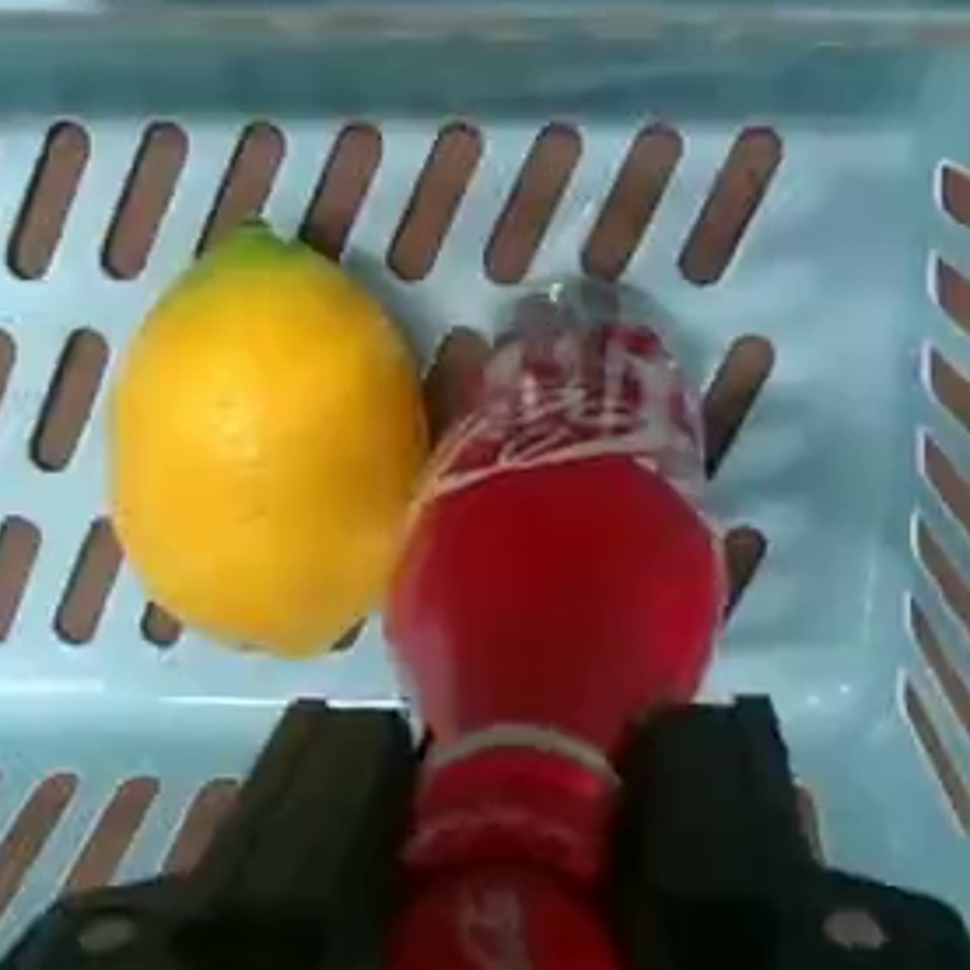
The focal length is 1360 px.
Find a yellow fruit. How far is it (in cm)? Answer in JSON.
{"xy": [264, 442], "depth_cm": 25.9}
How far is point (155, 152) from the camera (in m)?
0.302
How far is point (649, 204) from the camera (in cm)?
30.0
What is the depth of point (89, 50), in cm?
29.3
